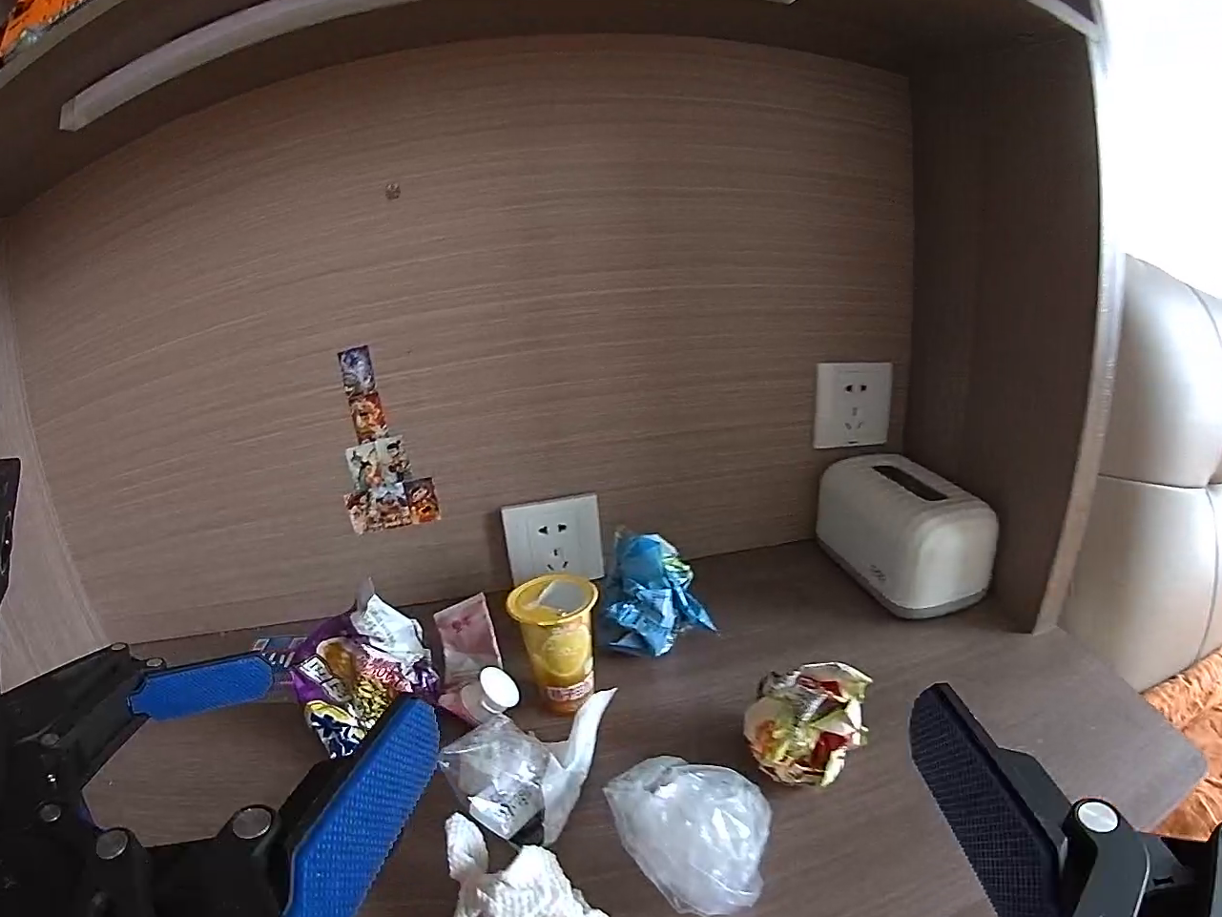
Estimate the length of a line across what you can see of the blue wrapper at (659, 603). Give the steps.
True size: about 8.3 cm
Edges: (653, 656), (668, 543)
Size in the image = sqrt((668 - 653)^2 + (656 - 543)^2) = 114 px
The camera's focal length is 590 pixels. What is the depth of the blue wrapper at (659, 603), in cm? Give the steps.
Distance from the camera = focal length * true size / size in the image = 590 * 8.3 / 114 = 43.0 cm
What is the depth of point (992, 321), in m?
0.423
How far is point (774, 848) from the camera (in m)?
0.283
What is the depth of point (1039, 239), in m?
0.344
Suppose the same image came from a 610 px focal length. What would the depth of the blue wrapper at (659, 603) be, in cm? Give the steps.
Distance from the camera = focal length * true size / size in the image = 610 * 8.3 / 114 = 44.4 cm
